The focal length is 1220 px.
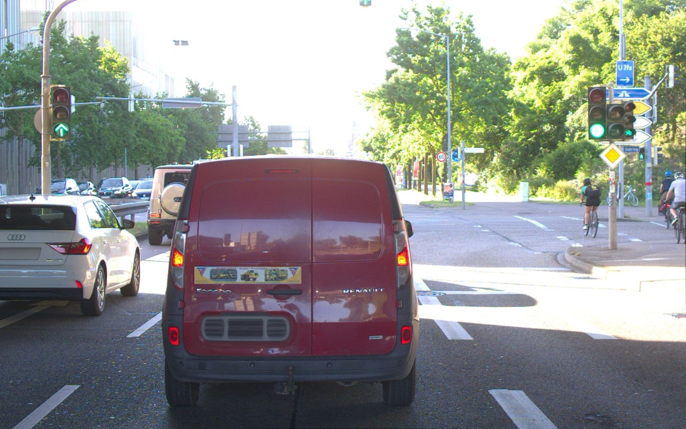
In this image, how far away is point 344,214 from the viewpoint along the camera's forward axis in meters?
7.87

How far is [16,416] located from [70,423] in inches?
20.2

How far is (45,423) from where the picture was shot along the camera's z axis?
804cm

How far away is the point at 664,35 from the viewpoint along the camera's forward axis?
226 feet

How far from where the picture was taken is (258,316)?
25.8 ft

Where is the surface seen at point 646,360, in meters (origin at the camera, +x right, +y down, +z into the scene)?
(2.75, 1.35, 11.01)

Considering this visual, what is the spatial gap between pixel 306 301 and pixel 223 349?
0.62 meters

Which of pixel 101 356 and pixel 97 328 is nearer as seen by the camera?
pixel 101 356

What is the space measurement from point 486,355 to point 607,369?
124cm

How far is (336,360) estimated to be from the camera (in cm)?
784

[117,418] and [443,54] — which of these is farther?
[443,54]

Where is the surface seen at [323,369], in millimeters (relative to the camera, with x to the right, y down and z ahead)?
(-110, 1010, 7795)

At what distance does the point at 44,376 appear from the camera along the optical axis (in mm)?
9882

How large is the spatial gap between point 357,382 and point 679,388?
3071mm

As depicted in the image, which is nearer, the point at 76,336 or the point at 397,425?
the point at 397,425

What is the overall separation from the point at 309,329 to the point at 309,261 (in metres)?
0.44

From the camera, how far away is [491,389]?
31.0 ft

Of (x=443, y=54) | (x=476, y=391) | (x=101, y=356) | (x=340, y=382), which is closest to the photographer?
(x=340, y=382)

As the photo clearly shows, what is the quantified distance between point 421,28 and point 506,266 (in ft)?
159

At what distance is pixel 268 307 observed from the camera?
25.7 ft

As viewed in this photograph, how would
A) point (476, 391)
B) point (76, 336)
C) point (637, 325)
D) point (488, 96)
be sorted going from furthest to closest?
point (488, 96)
point (637, 325)
point (76, 336)
point (476, 391)

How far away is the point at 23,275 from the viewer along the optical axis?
13.5 meters

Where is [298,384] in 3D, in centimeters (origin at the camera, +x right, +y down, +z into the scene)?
(-26, 109, 770)
